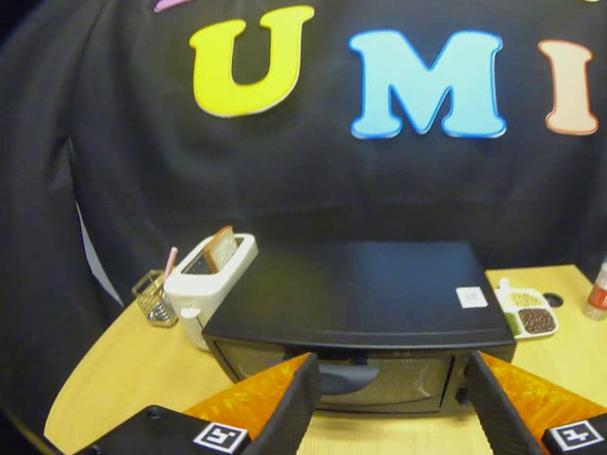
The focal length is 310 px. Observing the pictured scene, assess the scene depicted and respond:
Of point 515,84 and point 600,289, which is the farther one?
point 515,84

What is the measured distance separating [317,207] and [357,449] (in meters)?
0.570

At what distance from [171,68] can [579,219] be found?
1.220m

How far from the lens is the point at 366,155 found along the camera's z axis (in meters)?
0.658

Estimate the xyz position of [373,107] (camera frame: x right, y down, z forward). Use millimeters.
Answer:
(138, -305, 618)

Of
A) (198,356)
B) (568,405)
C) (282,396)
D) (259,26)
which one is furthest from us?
(259,26)

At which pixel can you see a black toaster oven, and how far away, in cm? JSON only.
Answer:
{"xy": [363, 314], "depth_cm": 28.7}

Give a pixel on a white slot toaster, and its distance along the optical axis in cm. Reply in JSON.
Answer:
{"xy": [210, 282], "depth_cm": 43.3}

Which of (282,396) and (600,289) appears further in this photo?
(600,289)

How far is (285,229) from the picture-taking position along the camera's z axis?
2.449ft

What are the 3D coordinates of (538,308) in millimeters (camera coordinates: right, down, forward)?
(430, 182, 434)

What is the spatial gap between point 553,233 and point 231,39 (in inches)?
40.59

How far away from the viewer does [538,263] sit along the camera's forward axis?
664 millimetres

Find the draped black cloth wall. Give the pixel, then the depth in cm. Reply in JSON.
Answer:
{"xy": [391, 190], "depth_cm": 67.5}

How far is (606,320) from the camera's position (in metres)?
0.346

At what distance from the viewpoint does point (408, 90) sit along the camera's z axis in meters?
0.589

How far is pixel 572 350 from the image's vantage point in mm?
326

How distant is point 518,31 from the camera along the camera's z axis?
0.462 meters

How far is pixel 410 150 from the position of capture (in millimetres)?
636

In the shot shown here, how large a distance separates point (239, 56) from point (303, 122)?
0.266 metres
